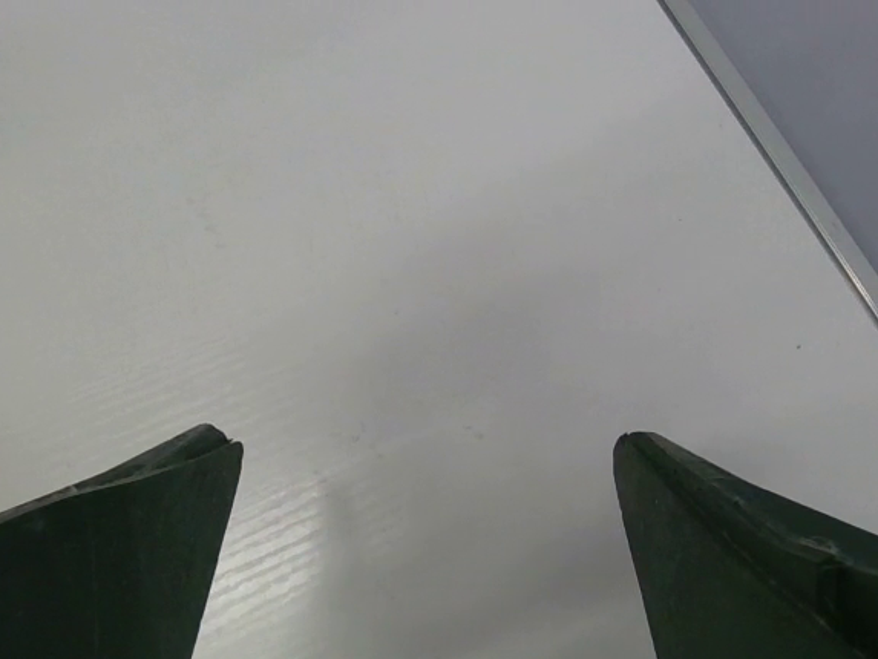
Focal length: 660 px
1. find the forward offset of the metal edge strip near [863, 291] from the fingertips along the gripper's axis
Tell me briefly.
Close to 10.1 cm.
